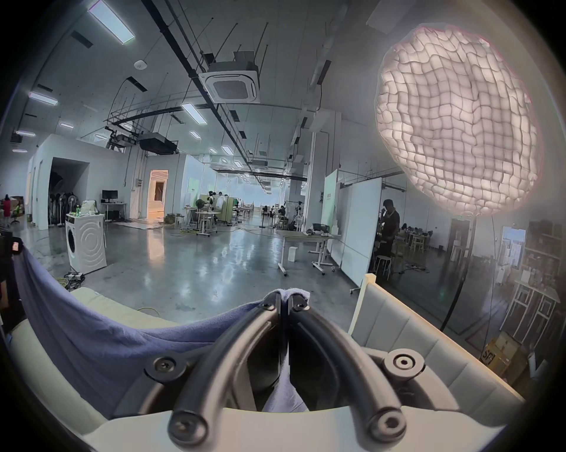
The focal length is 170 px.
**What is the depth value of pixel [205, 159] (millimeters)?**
6760 mm

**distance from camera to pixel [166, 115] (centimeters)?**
454.4 cm

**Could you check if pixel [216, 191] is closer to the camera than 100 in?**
nope

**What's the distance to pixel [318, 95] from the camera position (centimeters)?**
388.4 cm

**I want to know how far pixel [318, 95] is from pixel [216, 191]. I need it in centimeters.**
534.2 cm

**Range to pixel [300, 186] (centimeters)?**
691.8 cm

